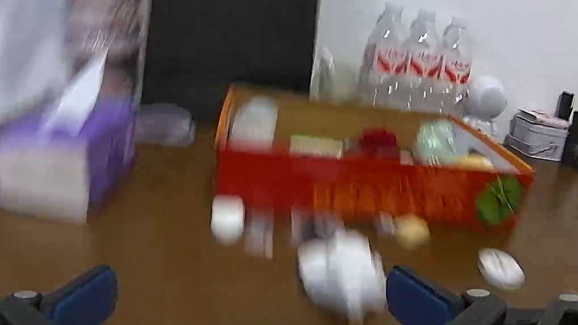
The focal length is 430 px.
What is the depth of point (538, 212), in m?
0.454
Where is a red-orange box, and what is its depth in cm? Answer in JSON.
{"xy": [368, 187], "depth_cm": 37.4}
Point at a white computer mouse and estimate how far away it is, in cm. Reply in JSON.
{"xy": [501, 267], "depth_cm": 31.7}
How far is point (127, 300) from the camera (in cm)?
26.3
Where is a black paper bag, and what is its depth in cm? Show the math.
Position in the image: (234, 16)
Edge pixels: (149, 11), (317, 28)
Size in the image = √((317 - 149)² + (28 - 11)²) = 169 px
Real size ≈ 24.7 cm
Depth = focal length × real size / size in the image = 430 × 24.7 / 169 = 62.8 cm
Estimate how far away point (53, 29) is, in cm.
71.3
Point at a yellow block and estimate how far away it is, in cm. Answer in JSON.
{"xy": [412, 232], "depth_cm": 36.4}
